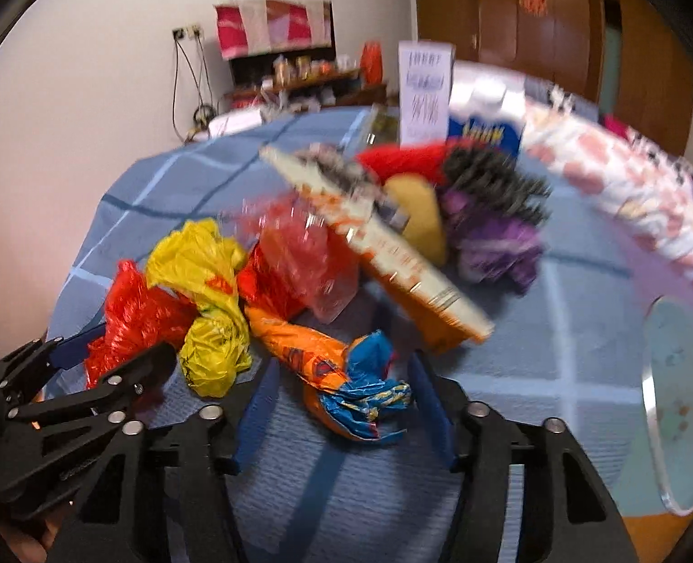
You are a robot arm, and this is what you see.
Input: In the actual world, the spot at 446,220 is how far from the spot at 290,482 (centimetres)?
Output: 17.5 centimetres
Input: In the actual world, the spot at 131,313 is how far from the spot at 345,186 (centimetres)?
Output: 14.1 centimetres
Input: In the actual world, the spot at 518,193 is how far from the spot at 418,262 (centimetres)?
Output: 7.1 centimetres
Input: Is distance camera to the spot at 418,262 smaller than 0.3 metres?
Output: yes
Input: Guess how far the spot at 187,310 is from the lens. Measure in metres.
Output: 0.137 metres
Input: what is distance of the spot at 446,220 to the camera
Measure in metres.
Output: 0.178 metres
